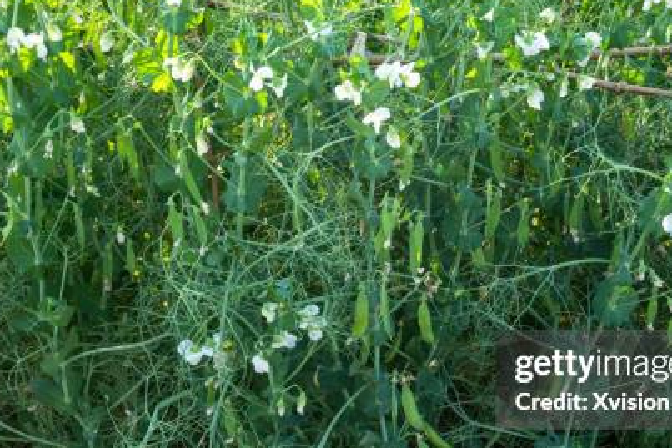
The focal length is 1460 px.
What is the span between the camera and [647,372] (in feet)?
7.81

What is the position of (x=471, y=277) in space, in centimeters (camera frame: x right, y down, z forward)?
(22, 9, 236)

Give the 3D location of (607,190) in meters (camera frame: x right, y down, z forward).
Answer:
(0.42, -0.05, 2.23)

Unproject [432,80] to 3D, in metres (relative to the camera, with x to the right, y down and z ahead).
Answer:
(0.15, -0.22, 2.28)

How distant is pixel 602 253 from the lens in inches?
92.2

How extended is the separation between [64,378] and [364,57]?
70 centimetres

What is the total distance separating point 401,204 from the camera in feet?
7.28

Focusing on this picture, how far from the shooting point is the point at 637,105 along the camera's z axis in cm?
237

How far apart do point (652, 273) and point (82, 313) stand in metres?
0.92

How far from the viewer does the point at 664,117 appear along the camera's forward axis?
2.32 metres

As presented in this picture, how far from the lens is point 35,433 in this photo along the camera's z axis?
254cm

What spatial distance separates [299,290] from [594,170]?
0.49m

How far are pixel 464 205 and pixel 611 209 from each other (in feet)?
0.78

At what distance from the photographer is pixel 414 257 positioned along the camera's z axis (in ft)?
6.84

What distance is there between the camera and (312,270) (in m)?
2.18

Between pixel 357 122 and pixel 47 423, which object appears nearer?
pixel 357 122

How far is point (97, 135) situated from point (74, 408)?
44 cm

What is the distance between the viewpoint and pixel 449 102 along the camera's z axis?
224 centimetres

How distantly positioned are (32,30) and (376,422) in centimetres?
79
